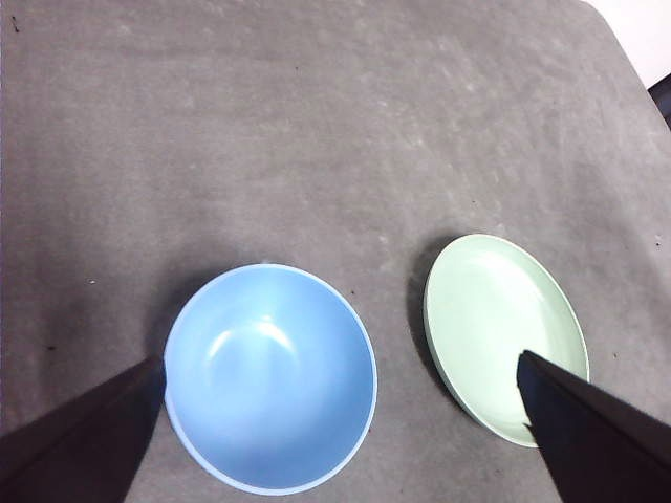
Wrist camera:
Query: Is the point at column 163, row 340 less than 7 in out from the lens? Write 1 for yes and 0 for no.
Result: 0
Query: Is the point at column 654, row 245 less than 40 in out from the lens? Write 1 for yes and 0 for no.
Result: 1
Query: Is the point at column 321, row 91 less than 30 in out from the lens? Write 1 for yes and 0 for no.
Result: 1
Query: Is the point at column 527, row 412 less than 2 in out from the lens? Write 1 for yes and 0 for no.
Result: 0
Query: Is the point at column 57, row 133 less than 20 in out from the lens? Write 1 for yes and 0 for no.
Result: 1
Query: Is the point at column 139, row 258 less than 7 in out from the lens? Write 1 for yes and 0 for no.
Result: 0
